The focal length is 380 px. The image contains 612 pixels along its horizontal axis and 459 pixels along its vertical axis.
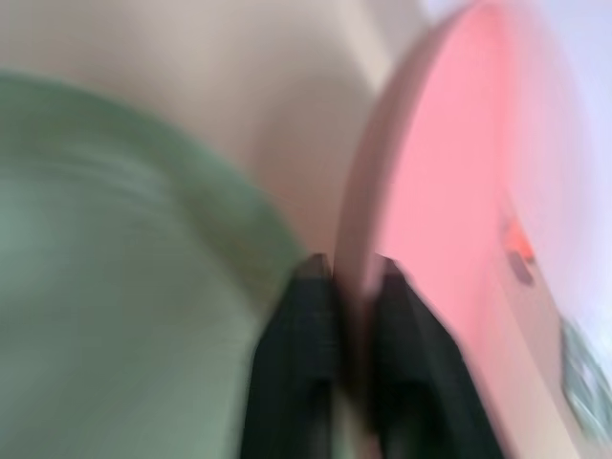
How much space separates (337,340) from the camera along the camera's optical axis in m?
0.067

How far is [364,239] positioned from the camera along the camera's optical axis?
78 mm

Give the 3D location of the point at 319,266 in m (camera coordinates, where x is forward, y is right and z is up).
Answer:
(0.078, 0.003, -0.007)

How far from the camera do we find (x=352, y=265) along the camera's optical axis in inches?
3.06

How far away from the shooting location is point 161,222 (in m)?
0.131

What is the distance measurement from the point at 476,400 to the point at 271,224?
0.114m

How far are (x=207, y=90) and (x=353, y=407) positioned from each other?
0.137 metres

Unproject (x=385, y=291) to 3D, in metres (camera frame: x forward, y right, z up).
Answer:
(0.072, 0.015, -0.012)

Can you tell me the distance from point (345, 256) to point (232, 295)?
0.074 m

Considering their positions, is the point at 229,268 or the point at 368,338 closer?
the point at 368,338

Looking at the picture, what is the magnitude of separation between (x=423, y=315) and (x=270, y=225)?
10.1 centimetres

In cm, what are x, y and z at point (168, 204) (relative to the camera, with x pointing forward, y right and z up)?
(13.4, -4.8, 0.9)

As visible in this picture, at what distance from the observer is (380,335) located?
0.218ft

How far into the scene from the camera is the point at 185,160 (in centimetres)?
14.2

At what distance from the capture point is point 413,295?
72 millimetres

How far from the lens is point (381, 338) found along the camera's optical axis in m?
0.066

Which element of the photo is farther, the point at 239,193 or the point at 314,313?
the point at 239,193

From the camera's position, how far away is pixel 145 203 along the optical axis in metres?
0.128
